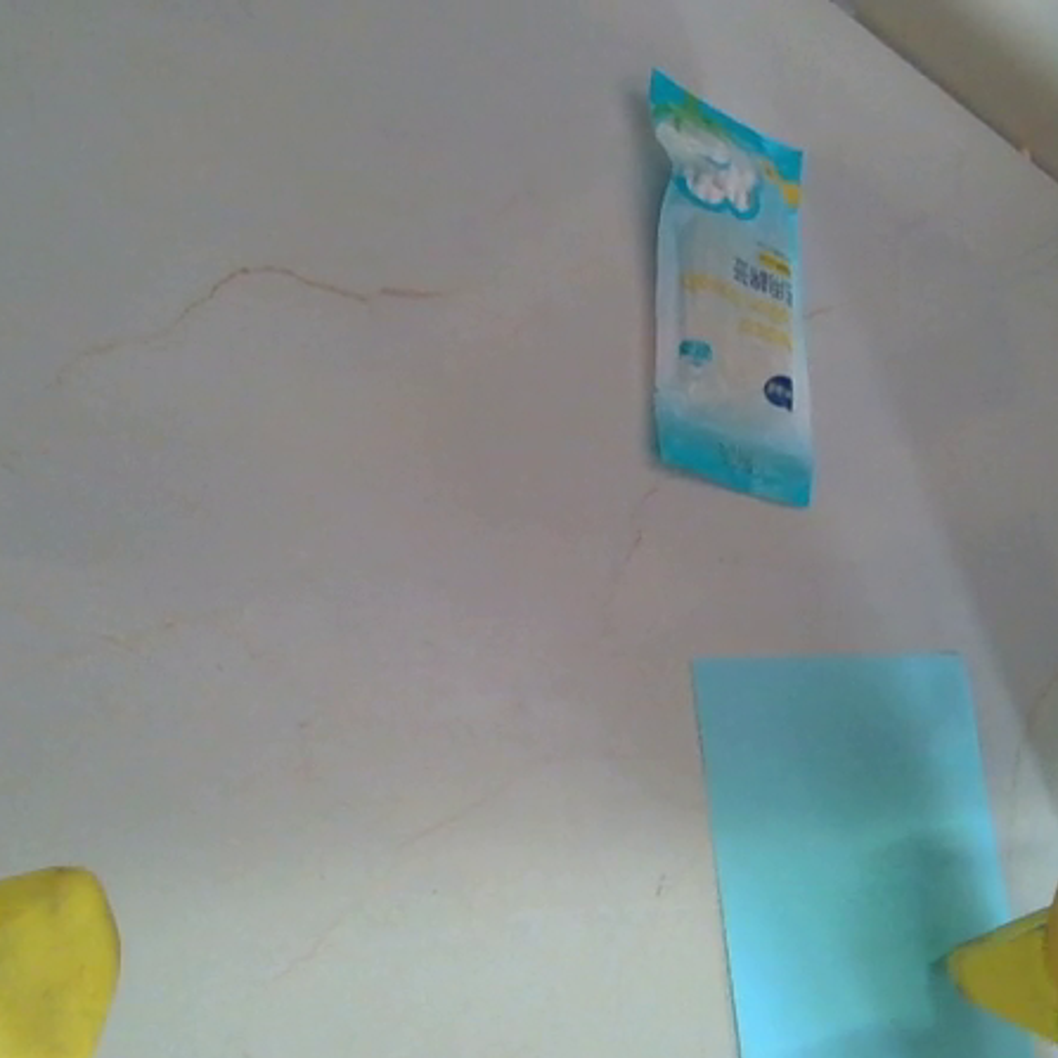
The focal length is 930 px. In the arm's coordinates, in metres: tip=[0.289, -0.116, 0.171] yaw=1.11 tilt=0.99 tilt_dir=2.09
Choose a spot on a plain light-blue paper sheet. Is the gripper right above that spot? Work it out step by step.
Plain light-blue paper sheet: pixel (841, 758)
Where the gripper would land: (132, 897)
Offset right in the image ≈ 0.272 m
Offset up in the image ≈ 0.049 m
Image right, in the arm's axes = (cos(yaw), sin(yaw)) = (cos(1.11), sin(1.11)) = (0.445, 0.896)
Image up, in the arm's axes = (-sin(yaw), cos(yaw)) = (-0.896, 0.445)
Move = offset right × image right + offset up × image up = 0.272 × (0.445, 0.896) + 0.049 × (-0.896, 0.445) = (0.077, 0.266) m
Goal = tip + move = (0.289, -0.116) + (0.077, 0.266) = (0.366, 0.150) m
Distance to move = √(0.077² + 0.266²) = 0.277 m
Lined up (within 0.02 m)? 0.277 ≥ 0.02, so no
